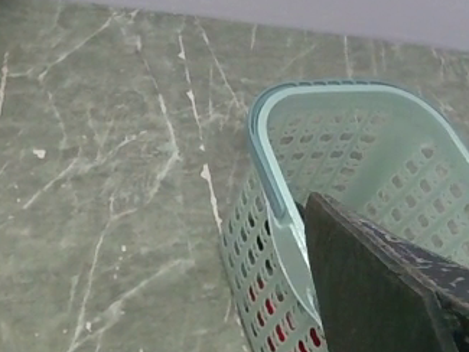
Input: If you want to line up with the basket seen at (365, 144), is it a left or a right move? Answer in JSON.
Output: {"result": "right"}
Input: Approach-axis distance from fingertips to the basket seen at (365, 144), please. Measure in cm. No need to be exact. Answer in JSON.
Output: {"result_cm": 27}
